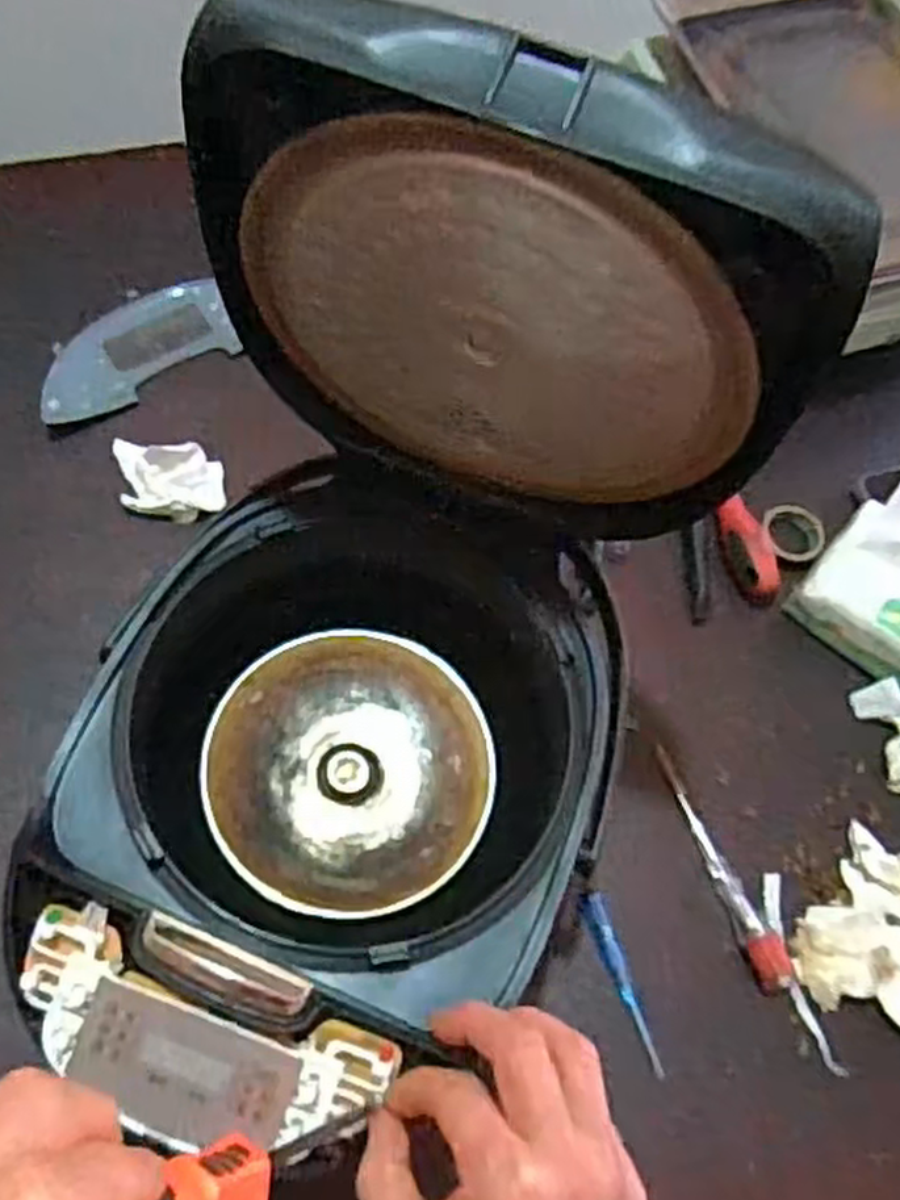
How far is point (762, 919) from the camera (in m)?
0.634
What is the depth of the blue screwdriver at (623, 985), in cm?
61.8
